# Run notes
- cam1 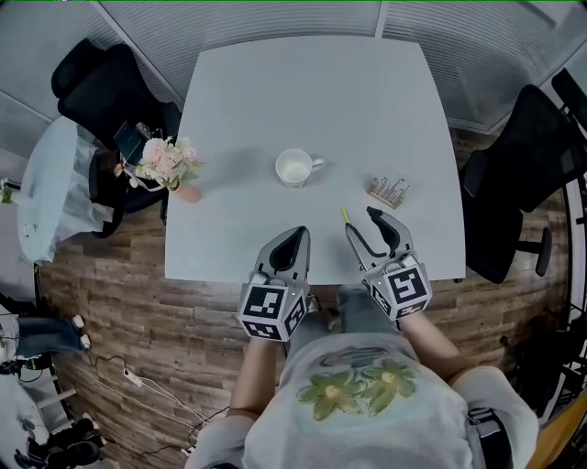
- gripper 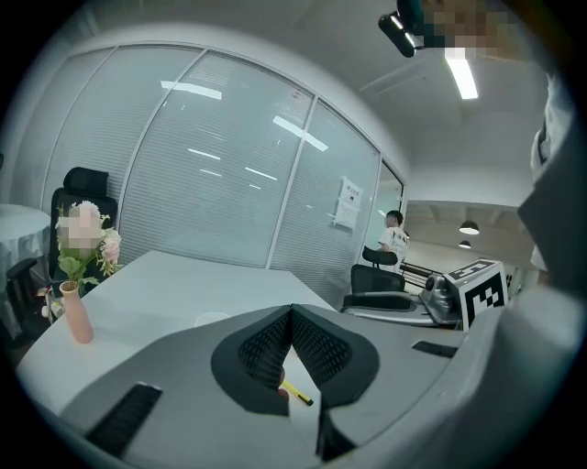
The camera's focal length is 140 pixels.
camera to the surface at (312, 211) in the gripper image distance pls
1155 mm.
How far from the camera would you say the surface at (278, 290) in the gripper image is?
716 mm.
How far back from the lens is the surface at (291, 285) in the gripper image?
822 mm.
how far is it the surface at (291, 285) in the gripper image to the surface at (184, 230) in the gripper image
766 mm.
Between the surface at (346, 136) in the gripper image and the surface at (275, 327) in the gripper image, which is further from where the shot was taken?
The surface at (346, 136) in the gripper image.
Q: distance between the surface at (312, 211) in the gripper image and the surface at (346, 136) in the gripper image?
926 mm.
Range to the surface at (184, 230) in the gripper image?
739 mm.
